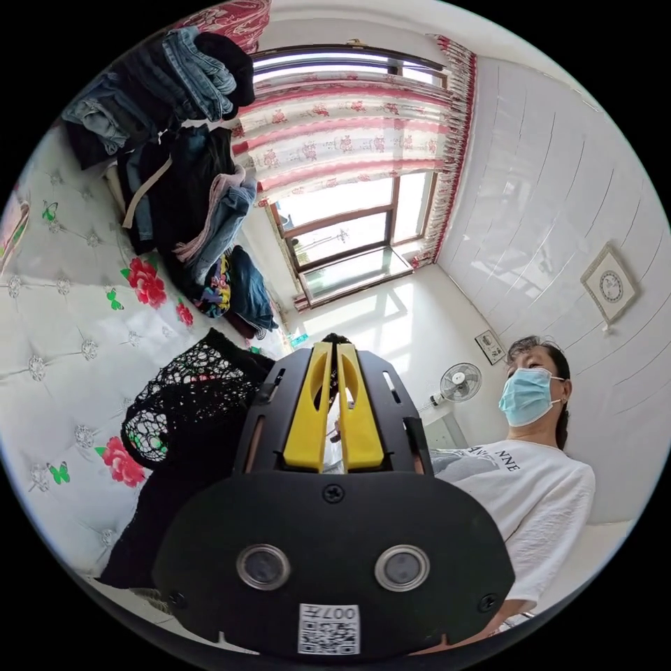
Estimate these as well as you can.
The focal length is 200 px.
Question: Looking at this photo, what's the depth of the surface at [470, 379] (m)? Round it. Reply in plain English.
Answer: The camera is separated from the surface at [470, 379] by 1.7 metres.

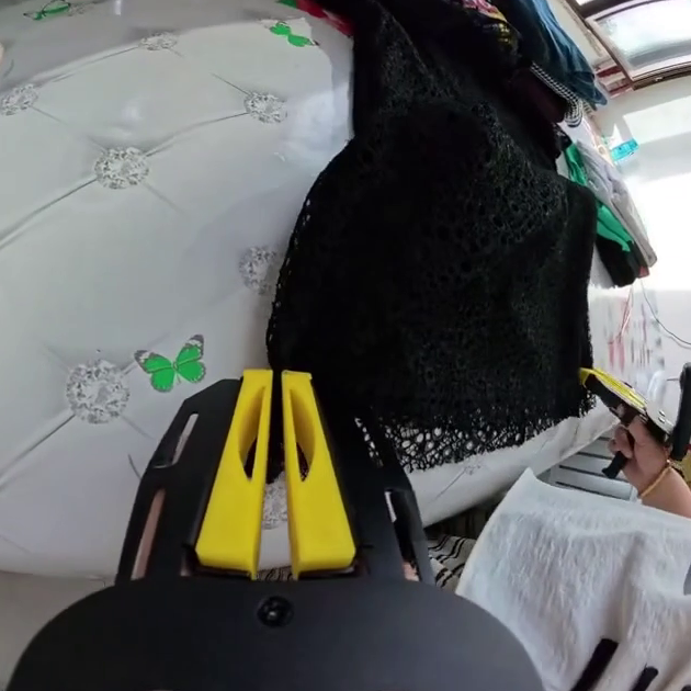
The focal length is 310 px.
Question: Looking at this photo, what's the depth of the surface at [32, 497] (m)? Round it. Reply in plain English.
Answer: The camera is separated from the surface at [32, 497] by 0.1 metres.

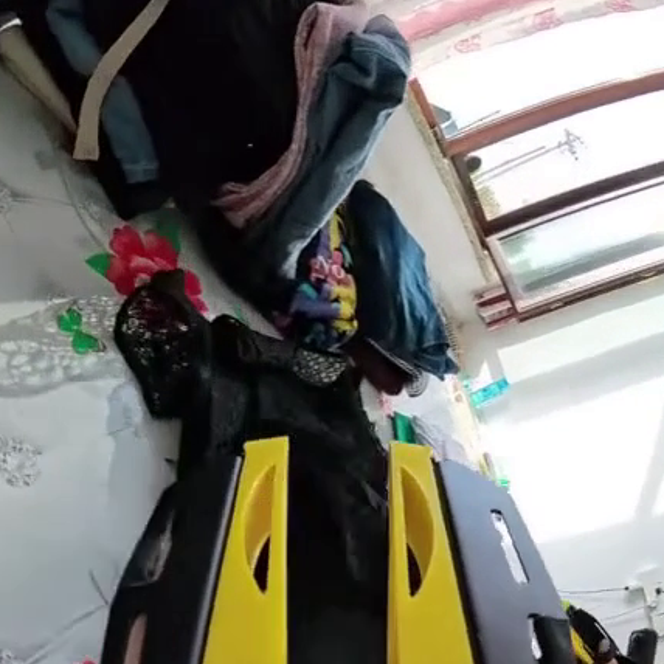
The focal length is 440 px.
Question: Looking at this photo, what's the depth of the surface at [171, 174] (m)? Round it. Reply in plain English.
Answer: The camera is separated from the surface at [171, 174] by 0.5 metres.

